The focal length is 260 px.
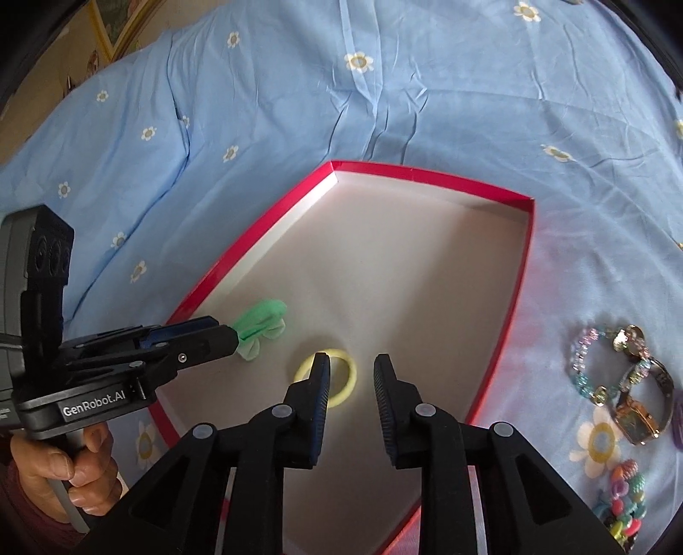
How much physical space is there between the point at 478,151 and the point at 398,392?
0.911ft

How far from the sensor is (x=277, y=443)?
2.56 inches

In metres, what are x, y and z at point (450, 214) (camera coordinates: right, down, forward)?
(0.088, -0.066, 0.203)

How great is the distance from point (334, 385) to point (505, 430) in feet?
0.332

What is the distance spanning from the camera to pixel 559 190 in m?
0.174

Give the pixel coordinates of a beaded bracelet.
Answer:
(587, 363)

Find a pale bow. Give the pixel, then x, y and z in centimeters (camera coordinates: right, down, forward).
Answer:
(261, 322), at (-5.7, 2.0, 16.7)

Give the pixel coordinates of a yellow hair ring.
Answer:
[341,376]

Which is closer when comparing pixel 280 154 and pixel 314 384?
pixel 314 384

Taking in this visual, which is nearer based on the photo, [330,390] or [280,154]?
[330,390]

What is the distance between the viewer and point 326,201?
259 millimetres

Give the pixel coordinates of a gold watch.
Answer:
(638, 422)

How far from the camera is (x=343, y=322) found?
0.564 ft

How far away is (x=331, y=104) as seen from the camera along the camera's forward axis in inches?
14.15

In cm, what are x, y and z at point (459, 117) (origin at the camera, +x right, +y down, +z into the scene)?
(16.0, -24.7, 28.5)

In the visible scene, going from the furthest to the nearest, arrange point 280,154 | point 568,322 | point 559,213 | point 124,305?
1. point 280,154
2. point 124,305
3. point 559,213
4. point 568,322

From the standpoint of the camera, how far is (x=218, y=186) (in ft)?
1.317

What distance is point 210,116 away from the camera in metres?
0.483

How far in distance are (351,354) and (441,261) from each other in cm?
9.2

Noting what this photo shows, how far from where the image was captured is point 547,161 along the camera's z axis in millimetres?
203

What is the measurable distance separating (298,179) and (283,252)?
160mm

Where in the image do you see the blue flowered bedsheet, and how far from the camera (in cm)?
[384, 85], 31.4 cm
